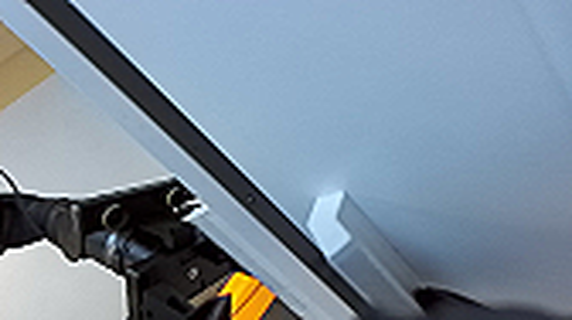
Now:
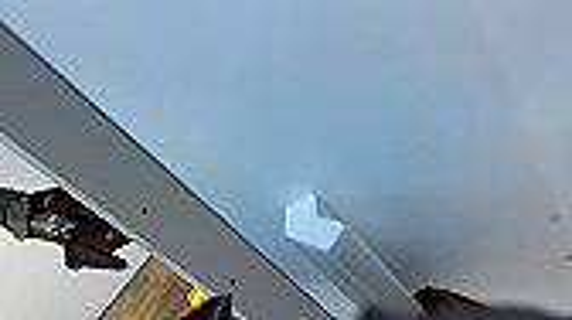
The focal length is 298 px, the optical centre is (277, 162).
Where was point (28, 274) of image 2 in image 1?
[40, 297]
